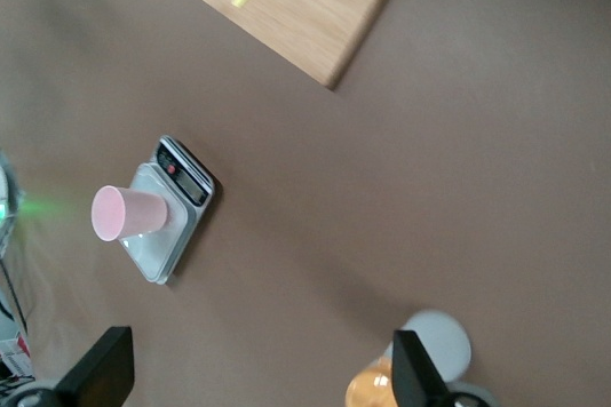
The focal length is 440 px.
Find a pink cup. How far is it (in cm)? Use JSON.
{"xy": [124, 213], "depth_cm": 58.8}
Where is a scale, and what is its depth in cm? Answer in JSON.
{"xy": [172, 175], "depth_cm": 68.2}
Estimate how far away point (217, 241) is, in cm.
65.2
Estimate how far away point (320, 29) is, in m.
0.54
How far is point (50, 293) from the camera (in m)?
0.94
